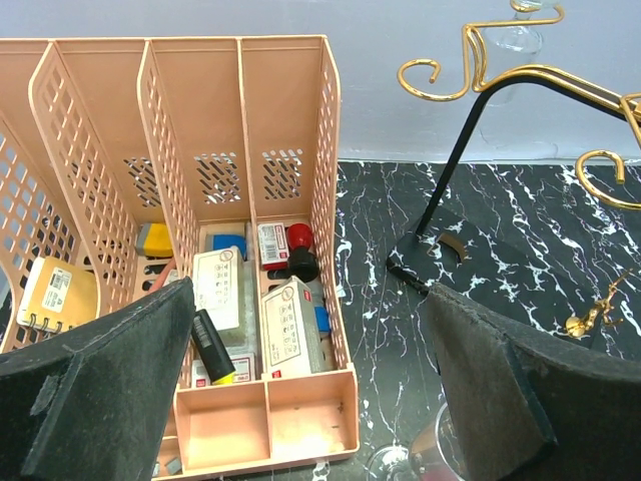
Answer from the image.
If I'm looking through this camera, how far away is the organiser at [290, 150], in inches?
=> Maybe 18.6 inches.
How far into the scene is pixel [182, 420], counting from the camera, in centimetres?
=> Estimated at 36.0 centimetres.
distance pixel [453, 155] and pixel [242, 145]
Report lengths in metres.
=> 0.241 metres
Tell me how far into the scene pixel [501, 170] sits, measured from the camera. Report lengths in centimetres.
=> The camera is 67.9 centimetres from pixel [501, 170].
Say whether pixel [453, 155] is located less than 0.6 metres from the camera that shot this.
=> Yes.
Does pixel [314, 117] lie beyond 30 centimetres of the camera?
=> Yes.
